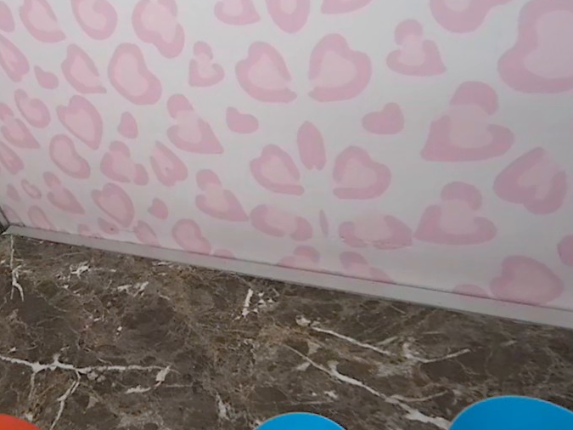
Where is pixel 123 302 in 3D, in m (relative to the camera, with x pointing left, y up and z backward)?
(0.213, -0.108, -0.716)

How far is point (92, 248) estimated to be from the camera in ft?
2.654

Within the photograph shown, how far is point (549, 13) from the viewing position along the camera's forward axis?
1.568ft

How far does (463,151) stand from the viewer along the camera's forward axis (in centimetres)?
56.7

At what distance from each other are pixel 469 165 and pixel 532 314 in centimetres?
15.4

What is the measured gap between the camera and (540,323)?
613mm

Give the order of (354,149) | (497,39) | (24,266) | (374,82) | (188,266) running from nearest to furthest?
(497,39), (374,82), (354,149), (188,266), (24,266)

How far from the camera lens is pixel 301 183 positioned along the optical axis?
2.134 ft

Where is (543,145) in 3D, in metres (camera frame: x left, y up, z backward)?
(-0.197, 0.052, -0.541)

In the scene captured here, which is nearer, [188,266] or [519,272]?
[519,272]

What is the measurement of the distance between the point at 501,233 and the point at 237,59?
0.292 m

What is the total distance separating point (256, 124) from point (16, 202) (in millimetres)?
494

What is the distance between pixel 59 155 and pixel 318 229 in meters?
0.373

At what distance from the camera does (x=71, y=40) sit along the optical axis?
0.630 m

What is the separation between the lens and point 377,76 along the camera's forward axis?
54.8 cm

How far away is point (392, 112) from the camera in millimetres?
564

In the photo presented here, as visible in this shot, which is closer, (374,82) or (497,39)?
(497,39)

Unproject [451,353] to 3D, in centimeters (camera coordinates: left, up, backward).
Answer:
(-14.5, -12.4, -59.8)

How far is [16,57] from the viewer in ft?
2.208

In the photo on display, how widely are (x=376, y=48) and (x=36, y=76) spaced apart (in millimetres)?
418

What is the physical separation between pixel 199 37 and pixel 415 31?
0.657ft

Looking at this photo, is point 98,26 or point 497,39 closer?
point 497,39

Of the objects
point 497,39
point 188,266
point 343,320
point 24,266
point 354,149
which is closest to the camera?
point 497,39
